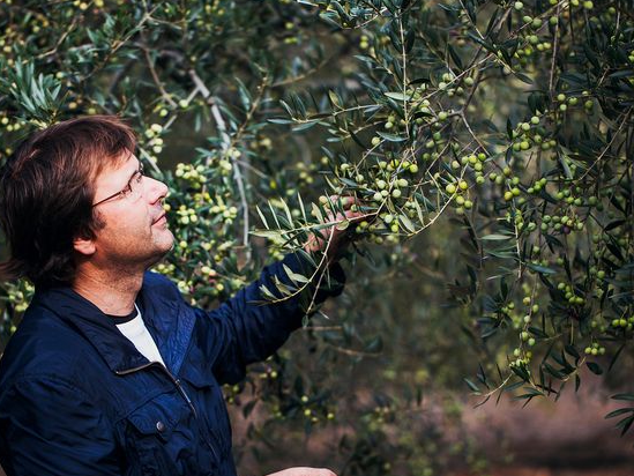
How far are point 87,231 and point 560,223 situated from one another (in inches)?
48.2

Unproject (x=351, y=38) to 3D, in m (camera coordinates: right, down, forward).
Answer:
(0.16, -0.90, 4.36)

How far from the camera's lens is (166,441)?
7.63 ft

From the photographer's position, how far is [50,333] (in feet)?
7.69

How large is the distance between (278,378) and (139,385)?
4.08ft

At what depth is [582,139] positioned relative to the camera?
2.52 m

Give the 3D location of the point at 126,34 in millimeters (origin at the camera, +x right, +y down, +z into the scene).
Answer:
(-663, -709, 3352)

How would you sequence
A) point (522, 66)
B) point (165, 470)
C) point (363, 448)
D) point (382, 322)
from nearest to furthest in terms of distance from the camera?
point (165, 470)
point (522, 66)
point (363, 448)
point (382, 322)

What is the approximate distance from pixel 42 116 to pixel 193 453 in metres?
1.24

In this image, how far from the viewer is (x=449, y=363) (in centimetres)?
625

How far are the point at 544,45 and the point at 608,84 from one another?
22cm

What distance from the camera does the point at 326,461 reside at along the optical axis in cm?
527

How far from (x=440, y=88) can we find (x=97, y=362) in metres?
1.07

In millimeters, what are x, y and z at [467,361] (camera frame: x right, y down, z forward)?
(976, 800, 6278)

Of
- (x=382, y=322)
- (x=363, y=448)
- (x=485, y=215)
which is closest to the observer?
(x=485, y=215)

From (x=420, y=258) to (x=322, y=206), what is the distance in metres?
2.81

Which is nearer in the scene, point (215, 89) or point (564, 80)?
point (564, 80)

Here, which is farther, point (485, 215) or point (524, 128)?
point (485, 215)

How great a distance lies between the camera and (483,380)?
2.56 meters

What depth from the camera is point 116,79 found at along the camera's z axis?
412 cm

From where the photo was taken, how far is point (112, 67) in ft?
11.2

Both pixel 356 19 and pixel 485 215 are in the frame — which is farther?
pixel 485 215

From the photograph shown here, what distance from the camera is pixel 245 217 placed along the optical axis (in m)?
3.31
